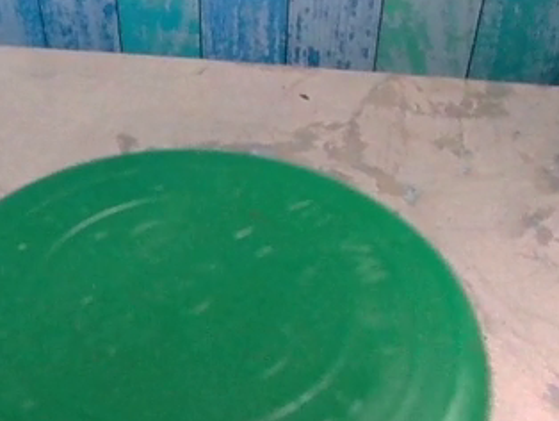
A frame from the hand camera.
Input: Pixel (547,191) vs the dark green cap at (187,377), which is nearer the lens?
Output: Between the dark green cap at (187,377) and pixel (547,191), the nearer to the camera turns out to be the dark green cap at (187,377).
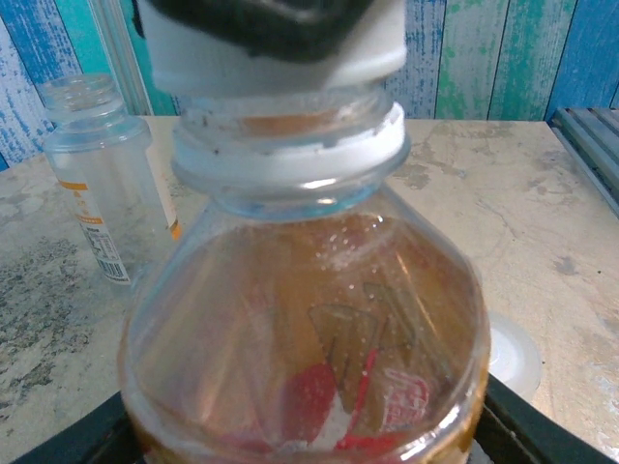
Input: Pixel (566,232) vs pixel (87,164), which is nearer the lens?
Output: Between pixel (87,164) and pixel (566,232), the nearer to the camera turns out to be pixel (87,164).
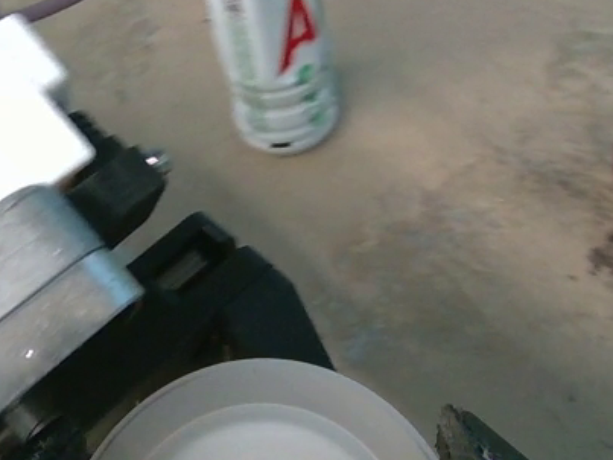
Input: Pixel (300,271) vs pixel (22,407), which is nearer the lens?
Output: Between pixel (22,407) and pixel (300,271), the nearer to the camera turns out to be pixel (22,407).
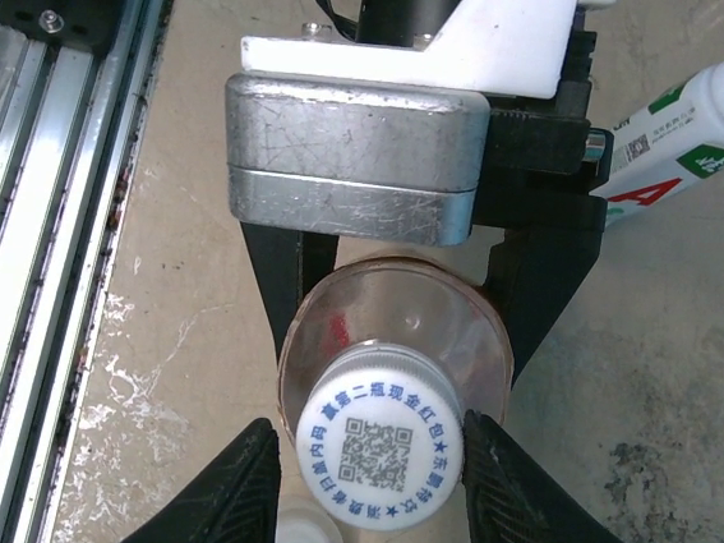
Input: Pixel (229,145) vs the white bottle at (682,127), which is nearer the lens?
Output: Between the white bottle at (682,127) and pixel (229,145), the nearer to the camera turns out to be pixel (229,145).
